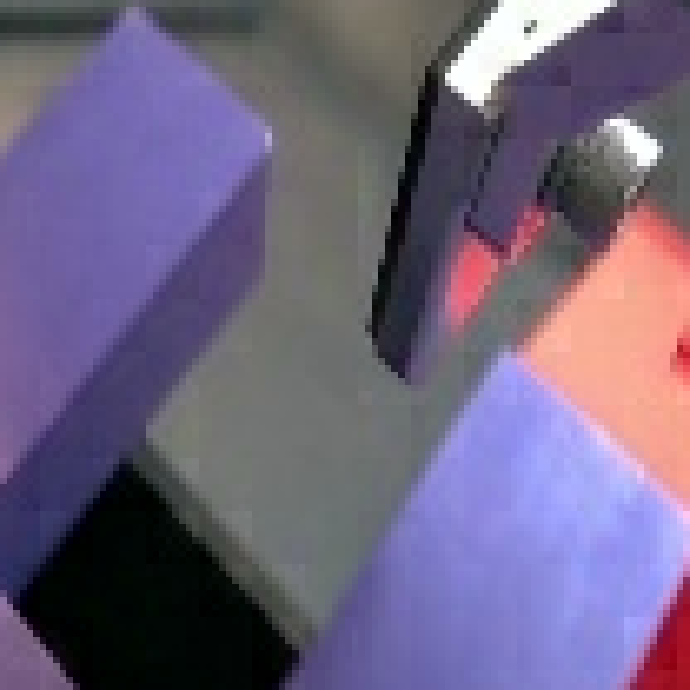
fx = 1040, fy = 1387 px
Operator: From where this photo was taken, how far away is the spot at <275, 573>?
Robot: 25.8 cm
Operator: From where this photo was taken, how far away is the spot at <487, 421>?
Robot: 14.3 cm
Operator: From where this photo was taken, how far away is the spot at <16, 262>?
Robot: 14.1 cm
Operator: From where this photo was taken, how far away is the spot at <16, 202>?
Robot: 14.5 cm
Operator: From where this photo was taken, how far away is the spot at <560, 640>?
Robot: 13.3 cm
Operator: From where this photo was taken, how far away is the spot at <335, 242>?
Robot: 43.2 cm
